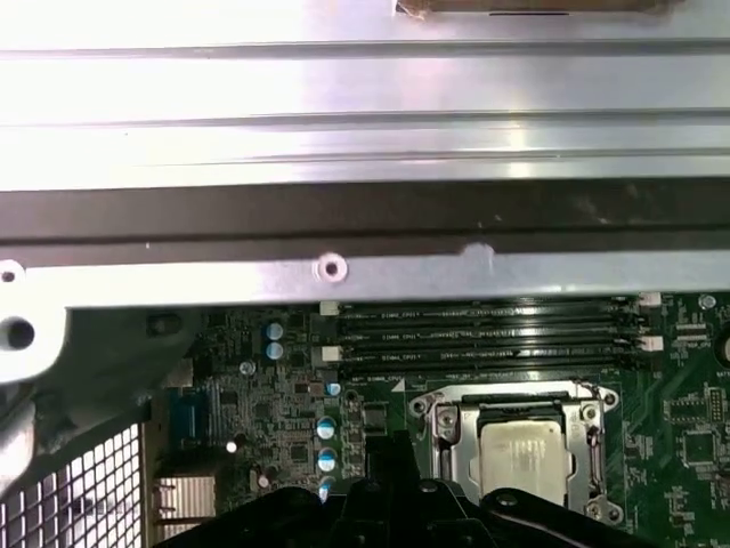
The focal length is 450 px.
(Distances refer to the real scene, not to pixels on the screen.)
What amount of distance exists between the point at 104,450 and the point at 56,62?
0.686 feet

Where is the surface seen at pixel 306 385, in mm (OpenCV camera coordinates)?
(-27, 51, 216)

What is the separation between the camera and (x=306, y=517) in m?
0.097

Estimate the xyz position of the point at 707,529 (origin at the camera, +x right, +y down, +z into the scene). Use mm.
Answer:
(169, 123, 220)

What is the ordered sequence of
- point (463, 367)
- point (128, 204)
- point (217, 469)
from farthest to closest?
point (463, 367), point (217, 469), point (128, 204)

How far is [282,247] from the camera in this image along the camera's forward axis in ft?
0.230

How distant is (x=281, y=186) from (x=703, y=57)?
0.295 metres

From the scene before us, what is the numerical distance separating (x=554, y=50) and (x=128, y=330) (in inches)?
10.05

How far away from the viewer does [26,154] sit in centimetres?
24.3

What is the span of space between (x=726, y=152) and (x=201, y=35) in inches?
11.82

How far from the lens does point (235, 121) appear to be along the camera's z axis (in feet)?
0.802

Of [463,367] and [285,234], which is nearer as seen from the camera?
[285,234]

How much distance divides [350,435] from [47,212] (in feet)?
0.573

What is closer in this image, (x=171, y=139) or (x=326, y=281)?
(x=326, y=281)

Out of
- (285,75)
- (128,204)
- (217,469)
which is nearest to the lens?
(128,204)

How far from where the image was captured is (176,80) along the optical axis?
242 millimetres

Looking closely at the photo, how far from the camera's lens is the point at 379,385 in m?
0.217

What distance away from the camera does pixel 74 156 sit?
243mm

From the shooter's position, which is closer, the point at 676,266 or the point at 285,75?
the point at 676,266

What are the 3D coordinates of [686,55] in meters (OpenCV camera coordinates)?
(0.182, -0.125, 0.251)

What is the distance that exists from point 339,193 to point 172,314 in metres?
0.096

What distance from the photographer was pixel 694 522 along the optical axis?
220 mm

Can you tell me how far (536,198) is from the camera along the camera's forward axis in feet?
0.229
